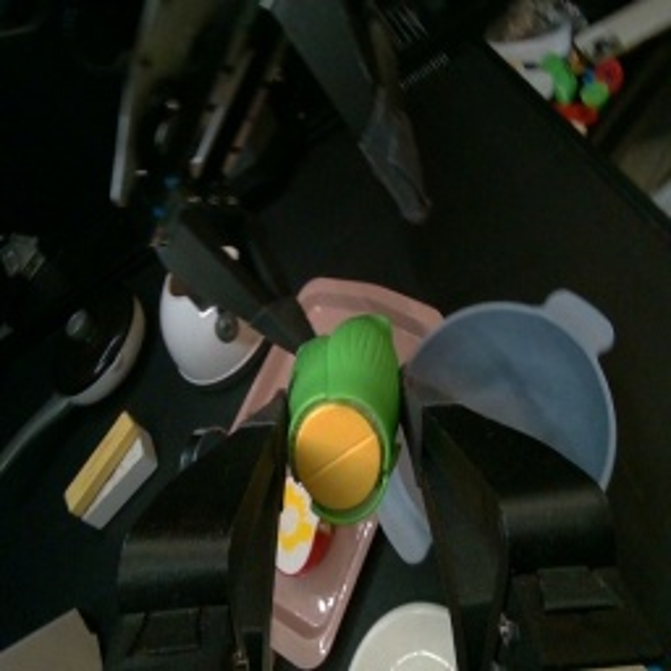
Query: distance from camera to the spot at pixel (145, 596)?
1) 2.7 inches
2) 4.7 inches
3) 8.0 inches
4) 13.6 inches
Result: 1
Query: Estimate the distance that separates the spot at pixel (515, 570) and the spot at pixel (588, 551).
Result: 0.5 inches
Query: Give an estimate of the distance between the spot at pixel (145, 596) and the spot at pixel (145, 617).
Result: 0.1 inches
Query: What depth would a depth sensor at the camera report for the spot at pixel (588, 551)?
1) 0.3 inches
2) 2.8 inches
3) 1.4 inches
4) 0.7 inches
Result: 2
